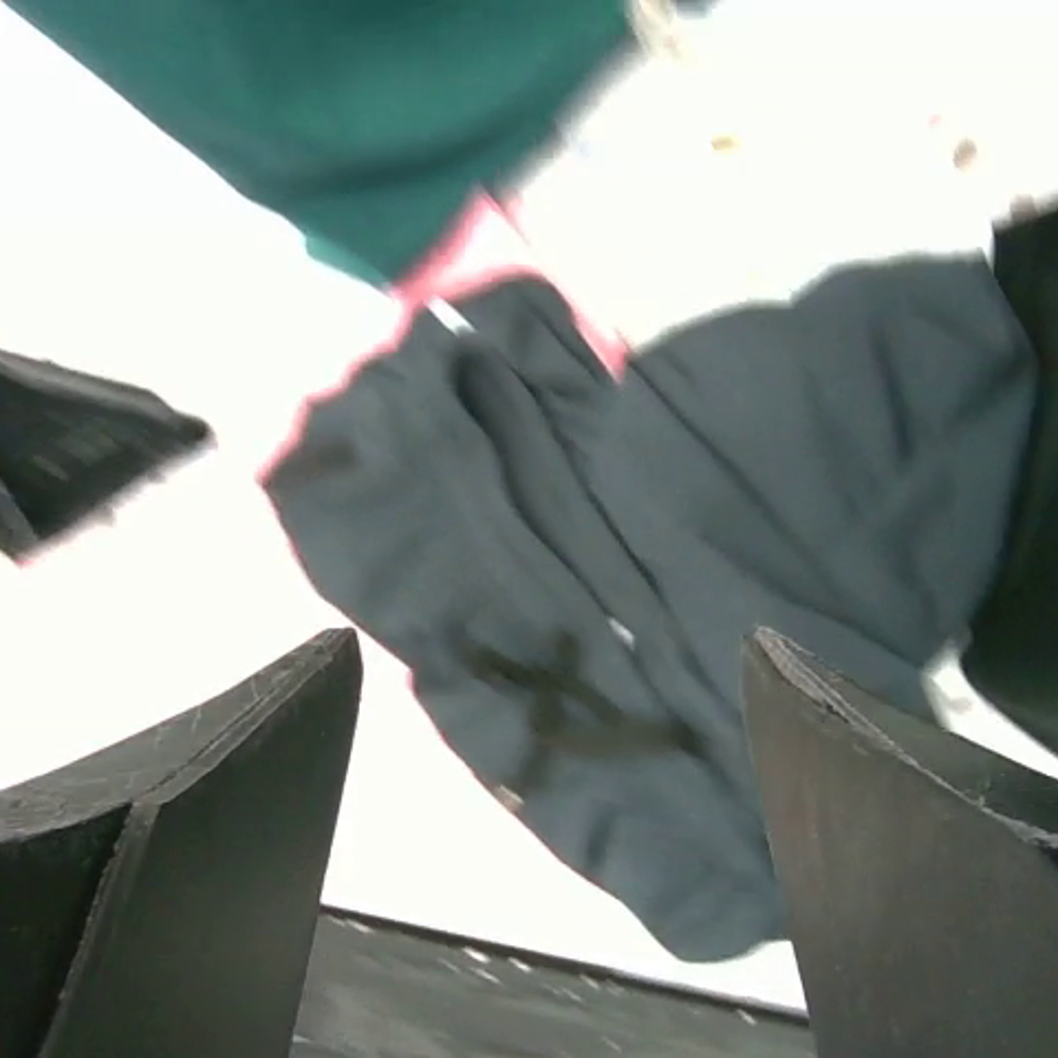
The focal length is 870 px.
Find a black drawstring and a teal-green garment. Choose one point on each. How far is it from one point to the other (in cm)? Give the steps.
Black drawstring: pixel (602, 732), depth ~ 34.5 cm
Teal-green garment: pixel (355, 115), depth ~ 35.1 cm
Offset in the image plane ~ 26.9 cm
Depth offset = 35.1 - 34.5 = 0.6 cm
Straight-line distance = sqrt(offset in the image plane**2 + depth offset**2) = sqrt(26.9**2 + 0.6**2) = 26.9 cm
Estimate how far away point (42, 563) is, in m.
0.521
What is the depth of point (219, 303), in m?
0.525
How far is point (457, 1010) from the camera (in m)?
0.422
